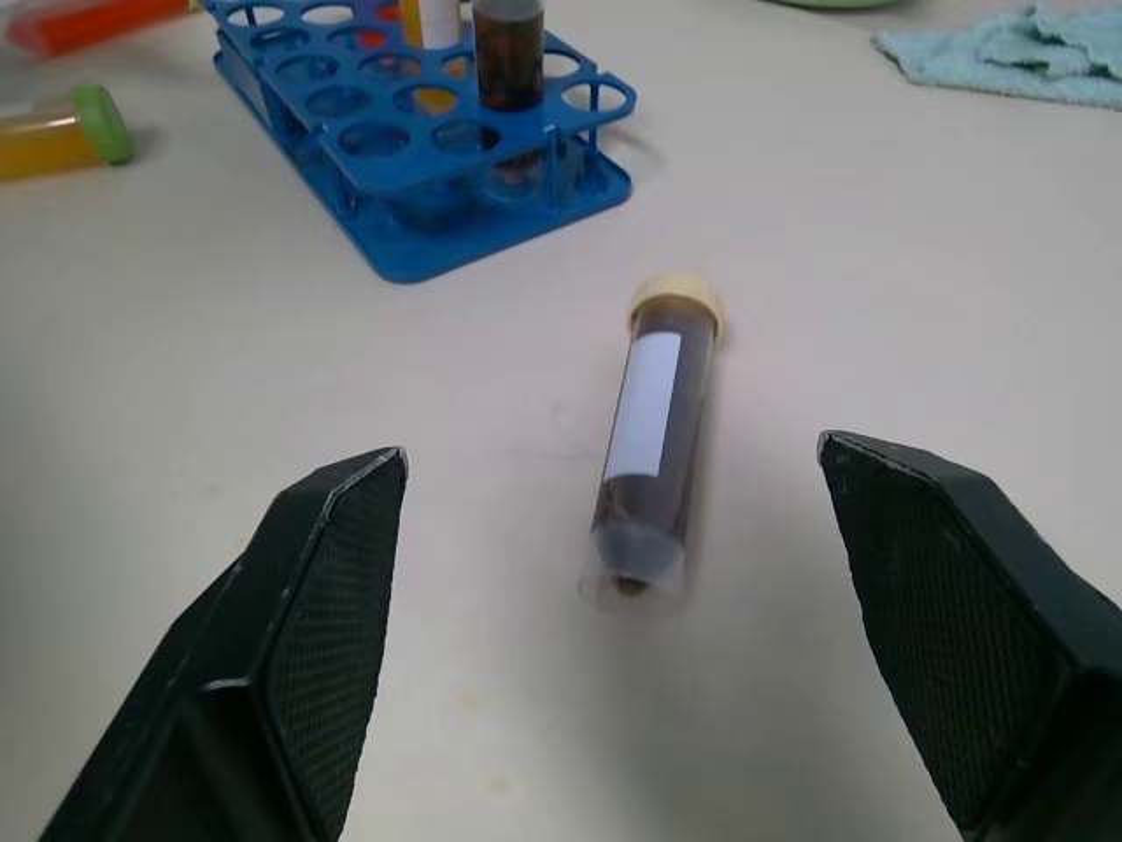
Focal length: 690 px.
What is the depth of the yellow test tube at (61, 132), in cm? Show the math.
Real span: about 3.1 cm
Edges: (56, 98), (67, 169)
Span in pixels = sqrt((67 - 56)^2 + (169 - 98)^2) = 72 px
Depth = focal length * real span / span in pixels = 690 * 3.1 / 72 = 29.7 cm
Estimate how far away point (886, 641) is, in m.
0.08
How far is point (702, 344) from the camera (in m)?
0.23
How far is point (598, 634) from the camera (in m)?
0.19
